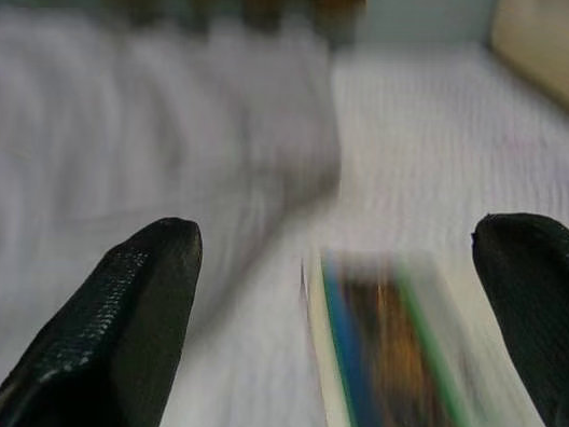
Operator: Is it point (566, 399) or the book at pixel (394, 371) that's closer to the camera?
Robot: point (566, 399)
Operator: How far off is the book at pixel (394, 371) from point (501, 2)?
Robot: 34.8 inches
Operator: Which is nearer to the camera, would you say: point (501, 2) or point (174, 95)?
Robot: point (174, 95)
